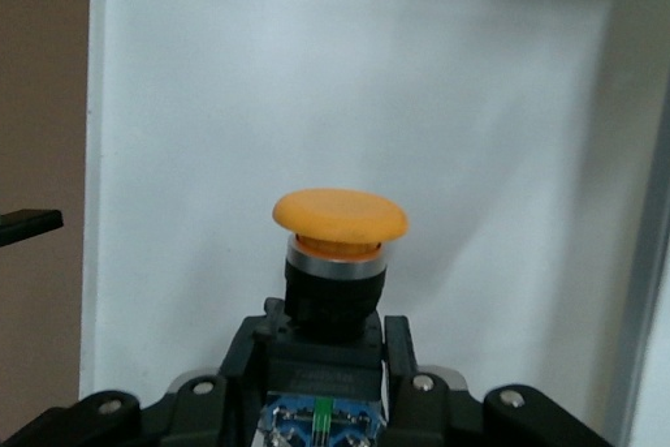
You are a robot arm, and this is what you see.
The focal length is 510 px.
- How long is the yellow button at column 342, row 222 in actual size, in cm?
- Approximately 3.7 cm.
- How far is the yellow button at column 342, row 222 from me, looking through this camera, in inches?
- Approximately 5.5 in.
